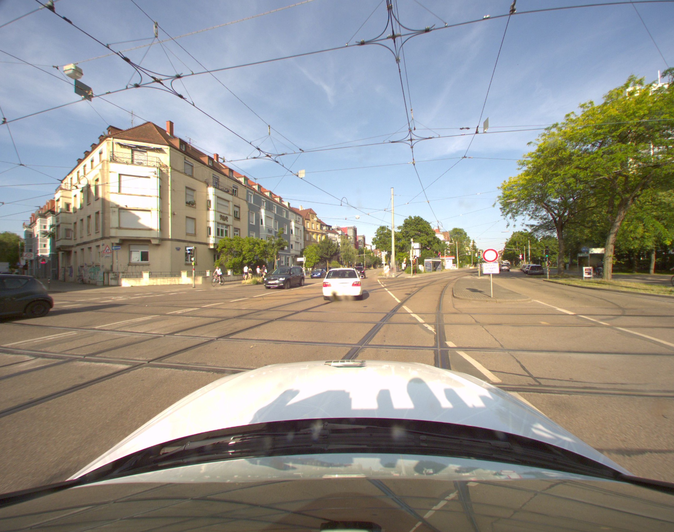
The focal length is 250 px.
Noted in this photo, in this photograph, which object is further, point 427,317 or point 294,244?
point 294,244

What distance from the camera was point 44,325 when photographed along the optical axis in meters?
7.11

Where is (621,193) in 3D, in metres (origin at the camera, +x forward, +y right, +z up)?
(20.07, 22.24, 5.55)

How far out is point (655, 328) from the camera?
5.94 meters

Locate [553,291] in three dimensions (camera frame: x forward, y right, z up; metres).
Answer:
(15.06, 12.63, -1.57)

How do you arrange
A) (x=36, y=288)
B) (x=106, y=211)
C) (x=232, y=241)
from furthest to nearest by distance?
(x=232, y=241) > (x=106, y=211) > (x=36, y=288)

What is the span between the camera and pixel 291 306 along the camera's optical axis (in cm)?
1024

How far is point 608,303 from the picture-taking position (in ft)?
33.1

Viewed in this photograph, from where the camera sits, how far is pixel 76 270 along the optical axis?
30.4 meters

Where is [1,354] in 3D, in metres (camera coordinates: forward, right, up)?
(4.70, -6.34, -1.65)

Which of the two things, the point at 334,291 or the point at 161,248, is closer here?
the point at 334,291

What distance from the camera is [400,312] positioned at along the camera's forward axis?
334 inches

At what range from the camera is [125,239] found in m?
24.3

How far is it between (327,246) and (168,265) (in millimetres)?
28815

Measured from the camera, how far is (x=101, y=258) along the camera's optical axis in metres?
24.7

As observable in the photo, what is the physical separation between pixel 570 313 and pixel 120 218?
33.2 m

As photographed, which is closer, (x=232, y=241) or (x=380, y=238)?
(x=232, y=241)

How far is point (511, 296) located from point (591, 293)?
6.34 meters

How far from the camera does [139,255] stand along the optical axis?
25.5 metres

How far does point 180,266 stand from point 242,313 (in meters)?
23.7

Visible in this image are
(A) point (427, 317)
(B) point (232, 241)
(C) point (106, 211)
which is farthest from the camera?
(B) point (232, 241)

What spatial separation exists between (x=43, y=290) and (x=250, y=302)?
6548 mm

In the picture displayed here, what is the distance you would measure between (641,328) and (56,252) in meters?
60.5
